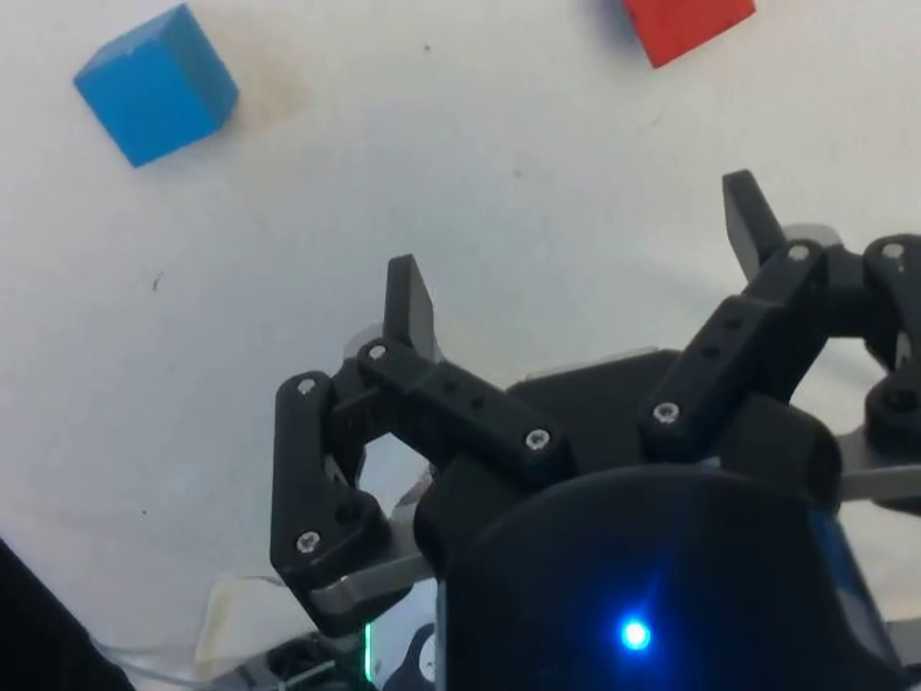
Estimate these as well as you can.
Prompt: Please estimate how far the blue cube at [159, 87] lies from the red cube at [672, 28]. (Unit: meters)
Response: 0.234

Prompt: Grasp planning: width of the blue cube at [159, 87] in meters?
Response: 0.066

